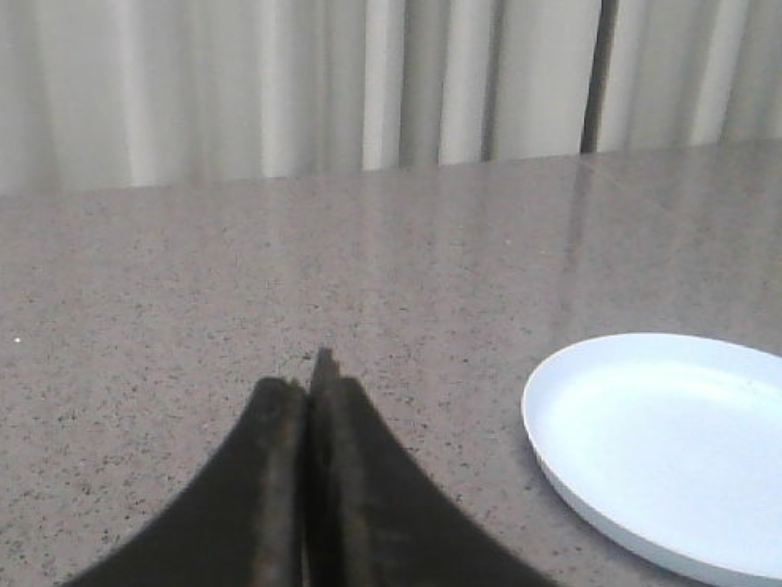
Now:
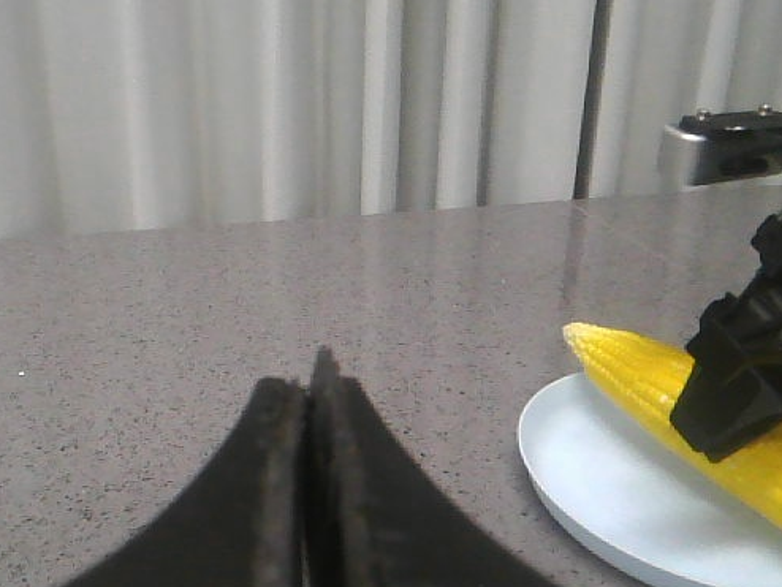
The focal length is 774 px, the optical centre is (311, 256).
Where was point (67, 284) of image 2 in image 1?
[63, 245]
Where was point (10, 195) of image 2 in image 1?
[3, 152]
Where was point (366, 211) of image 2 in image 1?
[368, 166]
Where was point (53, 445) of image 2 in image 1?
[50, 415]
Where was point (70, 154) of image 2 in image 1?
[64, 109]
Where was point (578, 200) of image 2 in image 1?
[585, 154]
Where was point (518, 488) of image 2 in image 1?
[521, 461]
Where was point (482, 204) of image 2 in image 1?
[486, 159]
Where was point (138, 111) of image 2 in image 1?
[133, 65]
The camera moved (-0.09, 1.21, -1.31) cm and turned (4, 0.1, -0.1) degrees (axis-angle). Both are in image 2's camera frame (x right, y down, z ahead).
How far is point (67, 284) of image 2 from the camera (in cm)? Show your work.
Same point in image 1: (63, 245)
Lens distortion: small
Corrected for the turn = (63, 245) rotated by (-4, -0.1, 0.1) degrees = (61, 299)
Disparity in y = 299 - 284 = 15 px
Pixels from centre = 299 - 256 = 43 px
Depth = (focal length * move down - pixels from centre * move ahead) / disparity = (774 * 1.21 - 43 * (-1.31)) / 15 = (936.54 - (-56.33)) / 15 = 992.87 / 15 = 66.2 cm
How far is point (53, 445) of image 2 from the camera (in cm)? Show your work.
Same point in image 1: (50, 415)
Lens distortion: small
Corrected for the turn = (50, 415) rotated by (-4, -0.1, 0.1) degrees = (44, 472)
Disparity in y = 472 - 445 = 27 px
Pixels from centre = 472 - 256 = 216 px
Depth = (focal length * move down - pixels from centre * move ahead) / disparity = (774 * 1.21 - 216 * (-1.31)) / 27 = (936.54 - (-282.96)) / 27 = 1219.5 / 27 = 45.2 cm
